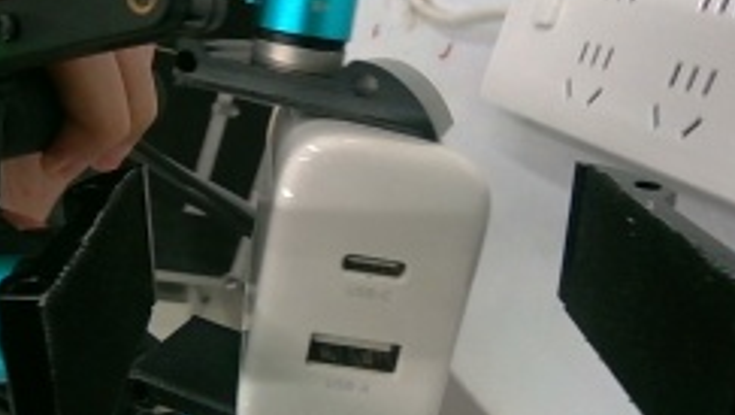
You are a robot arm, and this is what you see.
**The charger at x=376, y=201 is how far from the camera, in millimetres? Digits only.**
69

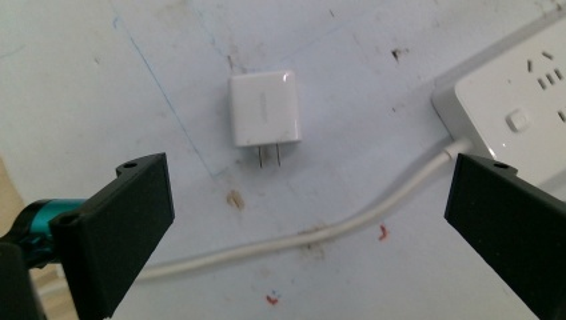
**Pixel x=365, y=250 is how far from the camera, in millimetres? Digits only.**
212

